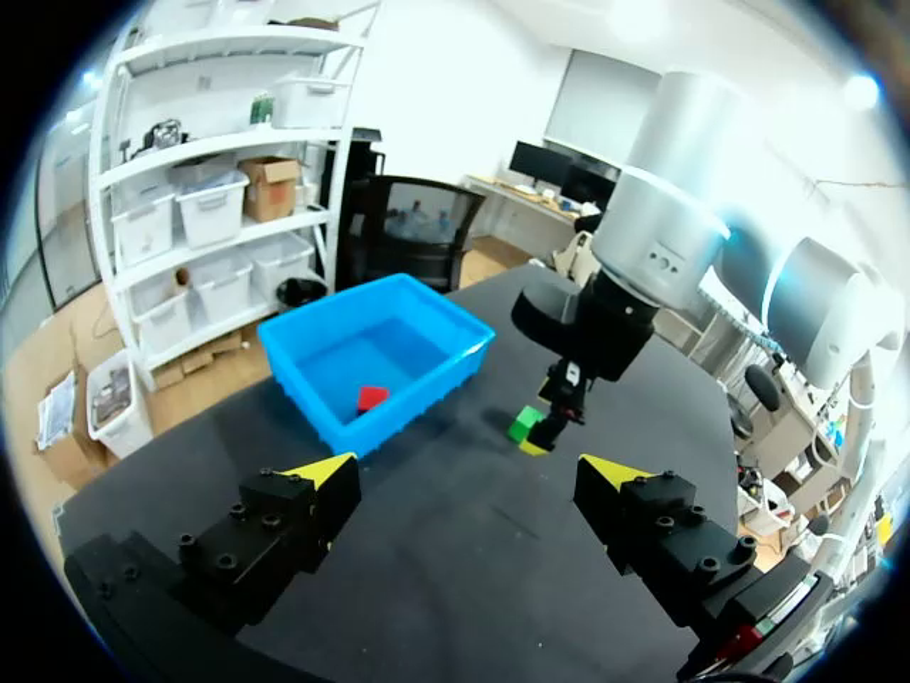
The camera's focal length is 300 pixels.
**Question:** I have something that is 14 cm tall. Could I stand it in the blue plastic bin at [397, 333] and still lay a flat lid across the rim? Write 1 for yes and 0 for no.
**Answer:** 0

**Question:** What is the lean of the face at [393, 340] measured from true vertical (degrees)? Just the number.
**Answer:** 89

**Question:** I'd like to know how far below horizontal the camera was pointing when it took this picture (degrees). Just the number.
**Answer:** 37

